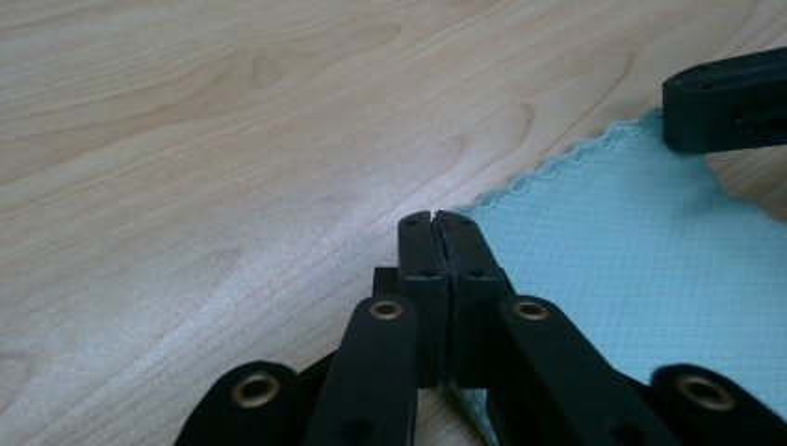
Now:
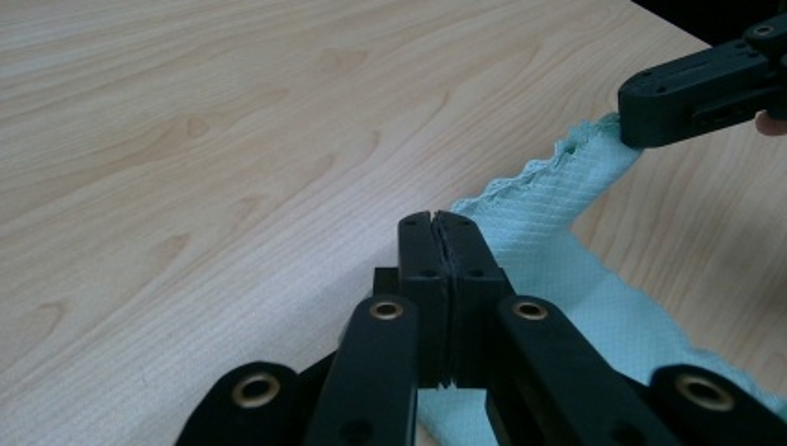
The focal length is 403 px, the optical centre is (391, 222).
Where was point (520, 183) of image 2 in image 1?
moved
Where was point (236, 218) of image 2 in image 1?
[315, 229]
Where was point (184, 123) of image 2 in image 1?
[248, 64]
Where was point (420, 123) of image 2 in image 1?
[592, 99]
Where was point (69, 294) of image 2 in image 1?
[47, 337]
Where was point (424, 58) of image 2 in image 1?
out of view
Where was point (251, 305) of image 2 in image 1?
hidden
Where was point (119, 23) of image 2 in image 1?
out of view
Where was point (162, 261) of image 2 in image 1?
[196, 292]
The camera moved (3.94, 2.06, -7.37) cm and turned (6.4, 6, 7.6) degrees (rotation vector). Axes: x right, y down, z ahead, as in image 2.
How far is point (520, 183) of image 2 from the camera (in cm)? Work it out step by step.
Same point in image 1: it moved, so can't triangulate
Estimated depth: about 13.0 cm
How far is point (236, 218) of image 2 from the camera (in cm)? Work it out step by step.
Same point in image 1: (315, 229)
Lens distortion: small
Without the rotation = (315, 229) rotated by (-6.4, -6, -7.6) degrees = (274, 288)
Shift in y = 288 - 218 = 70 px
Pixels from centre = 288 - 222 = 66 px
Depth = (focal length * move down - pixels from centre * move ahead) / shift = (403 * 2.06 - 66 * (-7.37)) / 70 = (830.18 - (-486.42)) / 70 = 1316.6 / 70 = 18.8 cm
